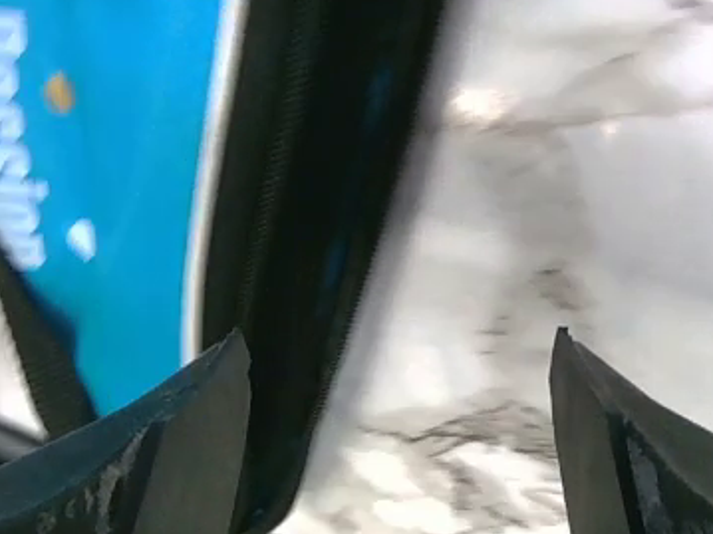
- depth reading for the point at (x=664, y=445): 90 millimetres
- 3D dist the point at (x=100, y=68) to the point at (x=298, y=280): 65 millimetres
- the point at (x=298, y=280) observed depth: 179 millimetres
